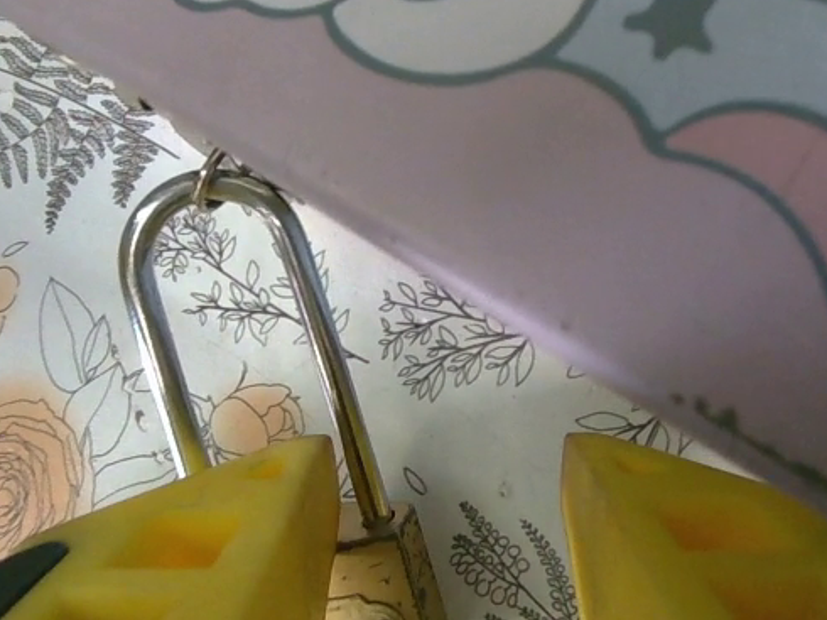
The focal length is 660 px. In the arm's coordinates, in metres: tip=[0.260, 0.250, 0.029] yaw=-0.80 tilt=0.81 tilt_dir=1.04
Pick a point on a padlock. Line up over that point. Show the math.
Padlock: at (382, 571)
Spot straight below the gripper: (476, 465)
Gap right in the picture ≈ -0.013 m
Gap up in the picture ≈ -0.014 m
Picture right, in the arm's axes = (cos(yaw), sin(yaw)) = (cos(-0.80), sin(-0.80)) = (0.697, -0.717)
Picture up, in the arm's axes = (-sin(yaw), cos(yaw)) = (0.717, 0.697)
Move = gap right × picture right + gap up × picture up = -0.013 × (0.697, -0.717) + (-0.014) × (0.717, 0.697) = (-0.019, 0.000) m
Target = tip + move = (0.260, 0.250) + (-0.019, 0.000) = (0.241, 0.250) m
Length of the move = √((-0.019)² + 0.000²) = 0.019 m
Lined up before moving (within 0.02 m)? 0.019 < 0.02, so yes
